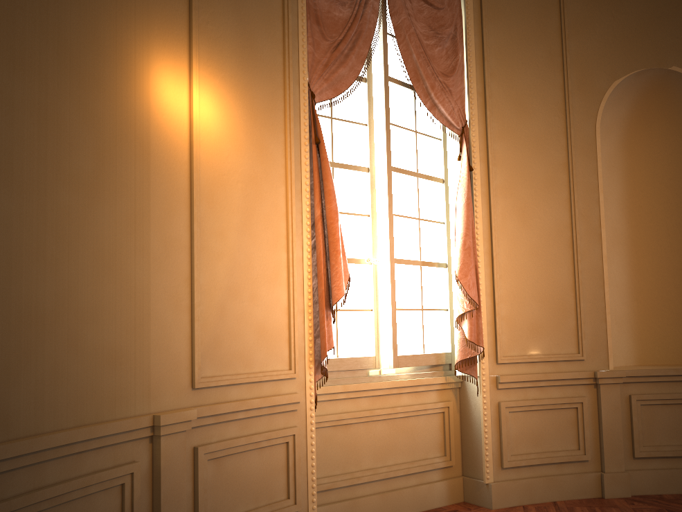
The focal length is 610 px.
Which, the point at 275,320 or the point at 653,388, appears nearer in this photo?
the point at 275,320

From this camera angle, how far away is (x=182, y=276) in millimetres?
2847

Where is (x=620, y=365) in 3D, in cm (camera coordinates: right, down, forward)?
(221, 86, 472)

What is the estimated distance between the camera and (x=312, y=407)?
341 cm

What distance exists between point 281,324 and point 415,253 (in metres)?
1.27

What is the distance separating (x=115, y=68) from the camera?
2.62 m

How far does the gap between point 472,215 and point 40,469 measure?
3.04 meters

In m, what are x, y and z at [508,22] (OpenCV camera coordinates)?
(1.24, -1.72, 4.57)

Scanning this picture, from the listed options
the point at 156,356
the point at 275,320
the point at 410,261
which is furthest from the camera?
the point at 410,261

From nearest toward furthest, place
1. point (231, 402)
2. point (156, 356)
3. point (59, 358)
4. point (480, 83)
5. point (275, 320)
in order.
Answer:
1. point (59, 358)
2. point (156, 356)
3. point (231, 402)
4. point (275, 320)
5. point (480, 83)

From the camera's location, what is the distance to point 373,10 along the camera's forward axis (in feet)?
13.4

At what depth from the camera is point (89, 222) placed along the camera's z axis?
2.42 meters

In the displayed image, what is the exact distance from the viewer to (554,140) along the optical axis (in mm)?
4521

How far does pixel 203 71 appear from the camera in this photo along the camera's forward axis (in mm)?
3102

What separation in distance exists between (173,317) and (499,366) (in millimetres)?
2379

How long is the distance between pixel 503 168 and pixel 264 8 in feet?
6.47

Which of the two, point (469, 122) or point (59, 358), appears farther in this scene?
point (469, 122)

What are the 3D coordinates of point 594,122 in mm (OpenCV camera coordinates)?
(1897, -995, 4574)

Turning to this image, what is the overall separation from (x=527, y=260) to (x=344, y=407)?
1694 millimetres

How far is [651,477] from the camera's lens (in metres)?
4.21

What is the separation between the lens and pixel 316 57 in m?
3.75

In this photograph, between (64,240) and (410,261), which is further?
(410,261)

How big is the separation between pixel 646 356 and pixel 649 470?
0.95m
